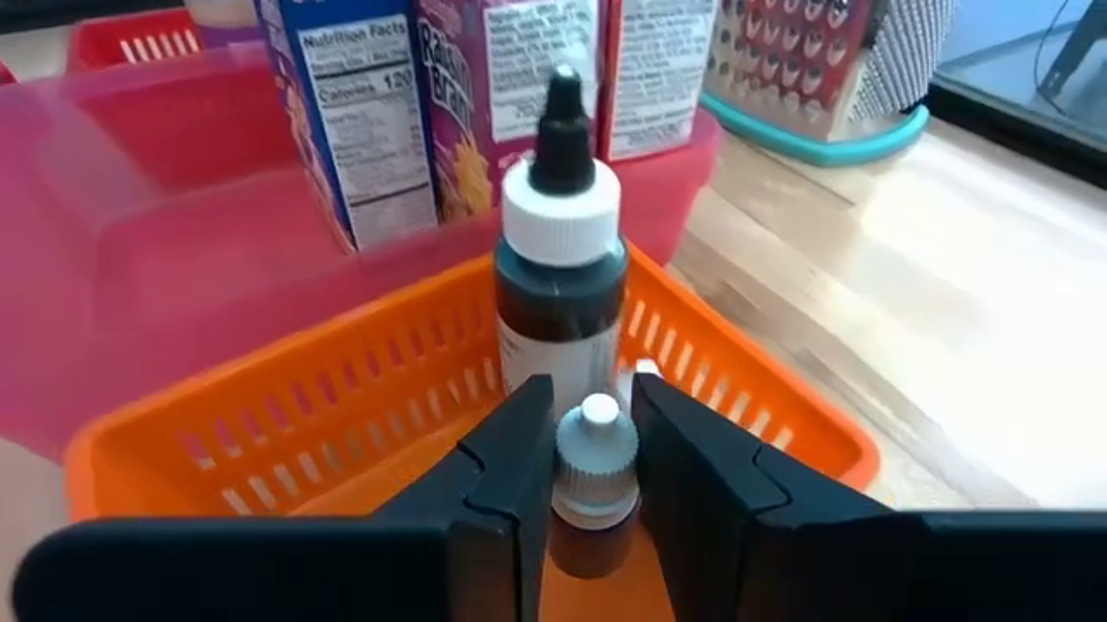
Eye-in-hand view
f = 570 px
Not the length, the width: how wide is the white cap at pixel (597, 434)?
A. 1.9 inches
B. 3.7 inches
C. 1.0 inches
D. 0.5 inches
D
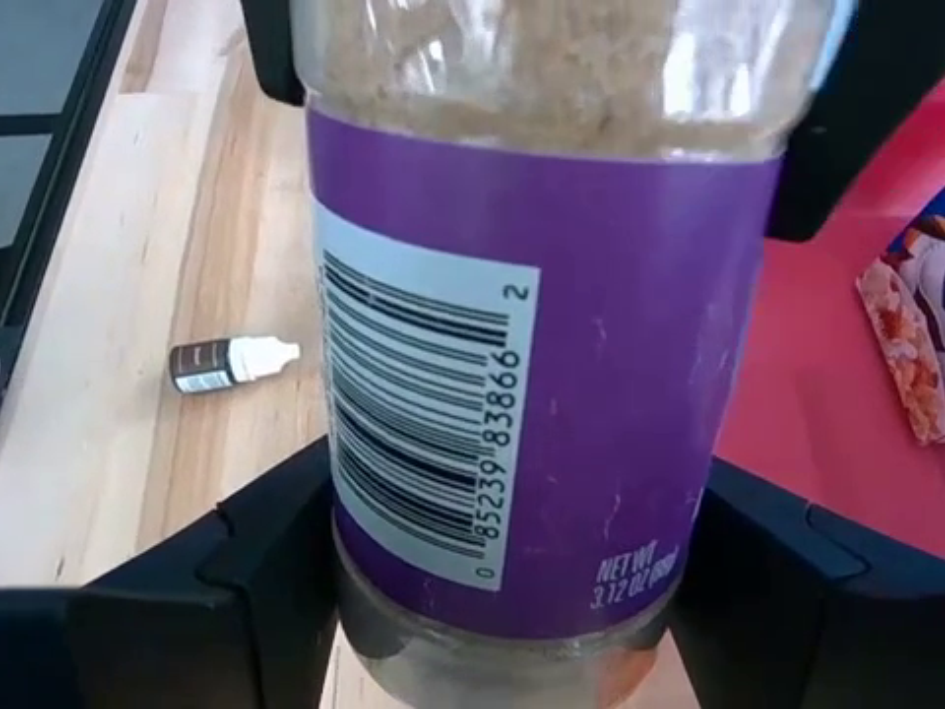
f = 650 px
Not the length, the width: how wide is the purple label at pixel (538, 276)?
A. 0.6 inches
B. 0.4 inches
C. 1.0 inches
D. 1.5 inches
D
